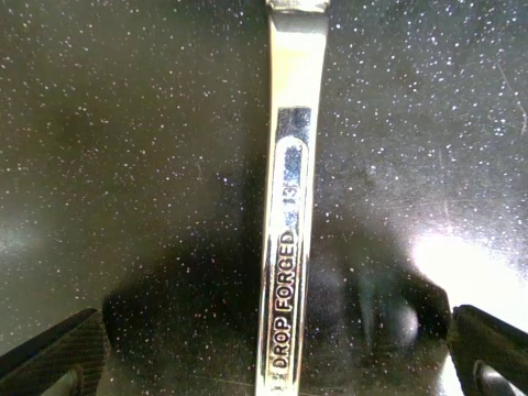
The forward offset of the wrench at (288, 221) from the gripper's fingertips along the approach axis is 1.3 cm.
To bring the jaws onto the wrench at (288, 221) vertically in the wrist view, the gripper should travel 2.7 cm up.
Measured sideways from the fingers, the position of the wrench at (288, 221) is 0.4 cm to the right.
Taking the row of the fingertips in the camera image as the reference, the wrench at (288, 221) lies above it.
